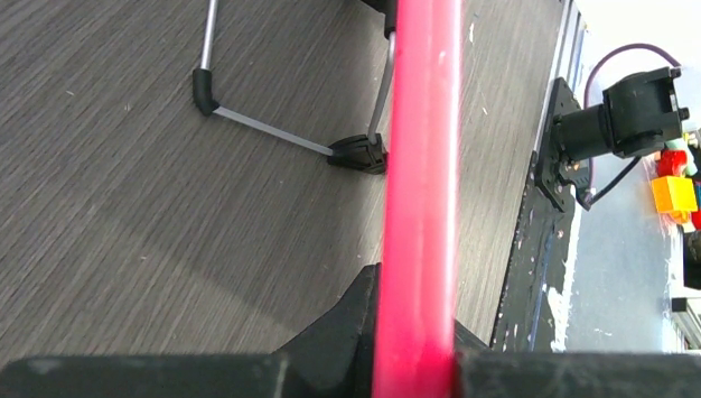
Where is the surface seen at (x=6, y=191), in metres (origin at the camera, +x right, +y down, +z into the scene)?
(-0.145, -0.003, 0.218)

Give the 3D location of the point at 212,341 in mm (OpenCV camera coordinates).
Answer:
(-73, 76, 262)

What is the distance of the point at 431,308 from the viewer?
2.41 inches

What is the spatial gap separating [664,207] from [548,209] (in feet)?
1.58

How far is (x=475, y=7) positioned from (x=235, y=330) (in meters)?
0.45

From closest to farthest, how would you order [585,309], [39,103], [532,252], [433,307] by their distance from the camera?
[433,307]
[39,103]
[532,252]
[585,309]

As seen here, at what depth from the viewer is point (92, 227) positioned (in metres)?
0.24

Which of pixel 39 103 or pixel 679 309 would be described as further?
pixel 679 309

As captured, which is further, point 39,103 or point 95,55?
point 95,55

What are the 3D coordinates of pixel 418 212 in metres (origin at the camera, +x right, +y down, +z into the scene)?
(0.009, 0.002, 0.065)

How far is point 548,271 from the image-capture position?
530 mm

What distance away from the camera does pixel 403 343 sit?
6.0 cm

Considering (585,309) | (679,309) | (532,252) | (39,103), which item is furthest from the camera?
(679,309)

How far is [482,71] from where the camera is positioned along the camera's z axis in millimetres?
524

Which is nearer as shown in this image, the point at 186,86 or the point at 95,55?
the point at 95,55

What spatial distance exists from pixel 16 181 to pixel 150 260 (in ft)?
0.21

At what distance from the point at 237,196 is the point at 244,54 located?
93 millimetres

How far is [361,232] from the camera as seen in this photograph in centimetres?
35.1

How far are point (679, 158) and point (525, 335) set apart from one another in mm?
706

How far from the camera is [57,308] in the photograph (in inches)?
8.68

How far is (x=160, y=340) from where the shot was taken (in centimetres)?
24.5

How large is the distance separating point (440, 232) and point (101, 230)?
21.7cm

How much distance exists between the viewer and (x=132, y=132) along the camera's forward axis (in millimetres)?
259
